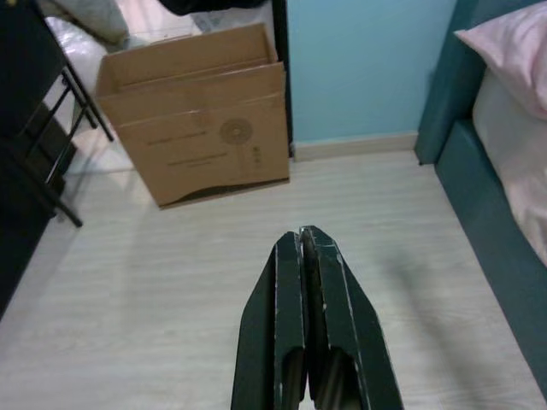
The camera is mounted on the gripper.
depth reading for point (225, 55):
91.5 cm
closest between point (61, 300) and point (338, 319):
Point (338, 319)
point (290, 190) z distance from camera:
106.4 cm
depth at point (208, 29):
112.2 cm
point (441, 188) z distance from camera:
102.1 cm
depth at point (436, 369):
75.1 cm
